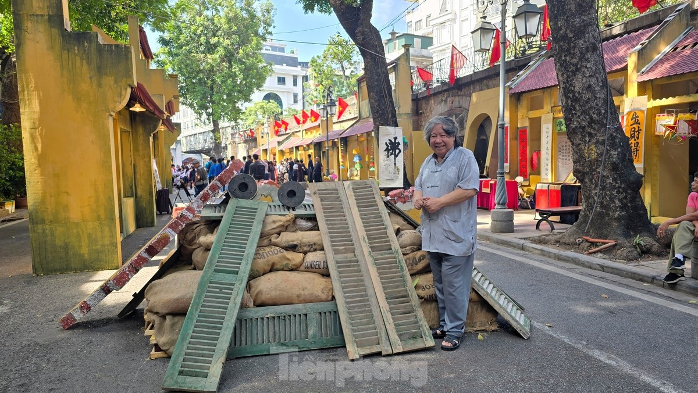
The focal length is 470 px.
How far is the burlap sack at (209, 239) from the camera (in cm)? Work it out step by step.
Edge pixels: (217, 227), (208, 249)
Real size ~ 21.9 cm
Size in pixels = sqrt((217 - 208)**2 + (249 - 227)**2) = 24 px
Depth = focal length * real size / size in pixels = 470 * 21.9 / 24 = 428.9 cm
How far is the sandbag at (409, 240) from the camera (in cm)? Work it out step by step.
Edge pixels: (396, 239), (421, 239)
Real size ~ 23.5 cm
Size in pixels = 421 - 396 = 25 px
Depth = focal length * real size / size in pixels = 470 * 23.5 / 25 = 441.8 cm
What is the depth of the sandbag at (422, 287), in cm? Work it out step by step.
Edge pixels: (422, 273), (427, 299)
Real size ~ 23.6 cm
Size in pixels = sqrt((427 - 422)**2 + (299 - 273)**2) = 26 px
Depth = focal length * real size / size in pixels = 470 * 23.6 / 26 = 426.6 cm
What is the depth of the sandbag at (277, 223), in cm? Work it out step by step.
Edge pixels: (262, 227), (294, 218)
Real size ~ 32.1 cm
Size in pixels = sqrt((294 - 262)**2 + (227 - 218)**2) = 33 px
Depth = focal length * real size / size in pixels = 470 * 32.1 / 33 = 457.2 cm
